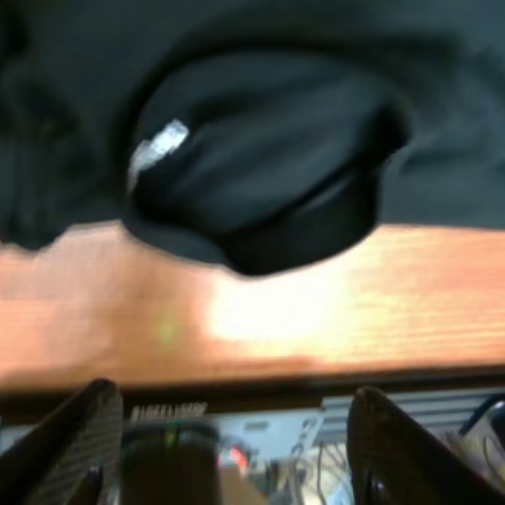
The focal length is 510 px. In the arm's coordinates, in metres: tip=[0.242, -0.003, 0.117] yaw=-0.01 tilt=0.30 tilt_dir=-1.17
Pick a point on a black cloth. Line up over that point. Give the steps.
Black cloth: at (414, 85)
Spot straight below the gripper: (198, 101)
Error right in the image ≈ 0.081 m
Error up in the image ≈ 0.004 m
Image right, in the arm's axes = (cos(yaw), sin(yaw)) = (cos(-0.01), sin(-0.01)) = (1.000, -0.010)
Image up, in the arm's axes = (-sin(yaw), cos(yaw)) = (0.010, 1.000)
Move = error right × image right + error up × image up = 0.081 × (1.000, -0.010) + 0.004 × (0.010, 1.000) = (0.081, 0.003) m
New position = tip + move = (0.242, -0.003) + (0.081, 0.003) = (0.323, 0.000) m
Distance to move = √(0.081² + 0.003²) = 0.081 m
Already lined up (within 0.02 m)? 0.081 ≥ 0.02, so no
